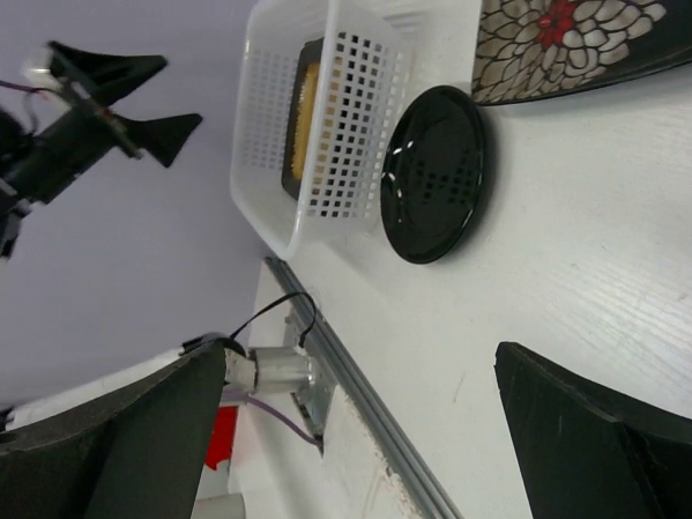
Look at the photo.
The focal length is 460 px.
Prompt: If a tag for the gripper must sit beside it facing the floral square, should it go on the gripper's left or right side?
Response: Right.

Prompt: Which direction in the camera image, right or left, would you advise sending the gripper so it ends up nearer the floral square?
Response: Right.

